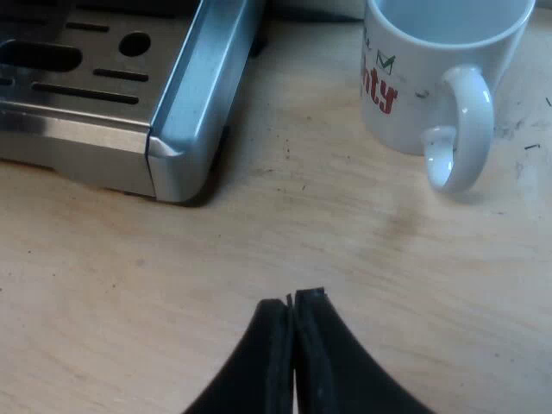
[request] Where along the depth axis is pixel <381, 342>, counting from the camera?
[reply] 286 millimeters
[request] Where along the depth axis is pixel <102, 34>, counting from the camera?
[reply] 324 millimeters
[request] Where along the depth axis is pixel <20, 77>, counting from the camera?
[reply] 315 millimeters
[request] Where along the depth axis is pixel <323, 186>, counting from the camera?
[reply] 330 millimeters
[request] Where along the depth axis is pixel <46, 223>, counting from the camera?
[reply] 334 millimeters
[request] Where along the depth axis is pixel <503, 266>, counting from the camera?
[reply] 299 millimeters
